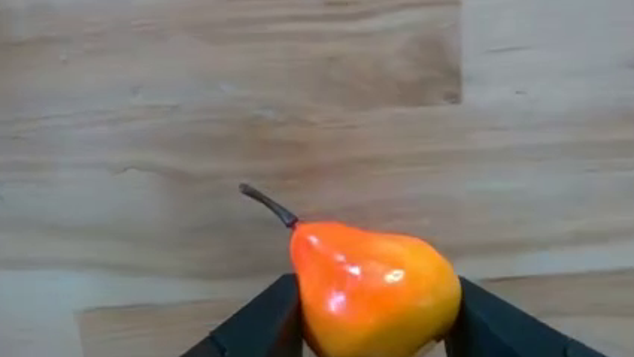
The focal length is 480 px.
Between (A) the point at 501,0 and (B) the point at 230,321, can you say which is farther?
(A) the point at 501,0

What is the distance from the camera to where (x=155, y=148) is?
0.370ft

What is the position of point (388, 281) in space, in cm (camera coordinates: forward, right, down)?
(8.1, 1.2, 1.8)

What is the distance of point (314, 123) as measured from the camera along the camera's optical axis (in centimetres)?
11.3

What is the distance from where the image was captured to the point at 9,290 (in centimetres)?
11.5

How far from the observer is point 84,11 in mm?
108

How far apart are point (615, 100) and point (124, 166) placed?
4.62 inches

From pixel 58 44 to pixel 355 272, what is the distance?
82 millimetres

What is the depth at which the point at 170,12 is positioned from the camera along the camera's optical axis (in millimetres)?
109

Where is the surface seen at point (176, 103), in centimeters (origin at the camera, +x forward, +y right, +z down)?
(11.2, -3.2, -1.7)

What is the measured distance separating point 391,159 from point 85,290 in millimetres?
80

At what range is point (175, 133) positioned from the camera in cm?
11.3

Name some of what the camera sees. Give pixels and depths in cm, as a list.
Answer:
- small toy pear (375, 299): 8.1 cm

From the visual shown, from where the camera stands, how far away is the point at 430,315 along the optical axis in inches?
3.23

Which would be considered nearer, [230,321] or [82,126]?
[230,321]

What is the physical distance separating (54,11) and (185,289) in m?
0.069

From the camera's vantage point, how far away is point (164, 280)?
117 mm

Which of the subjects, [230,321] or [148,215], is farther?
[148,215]
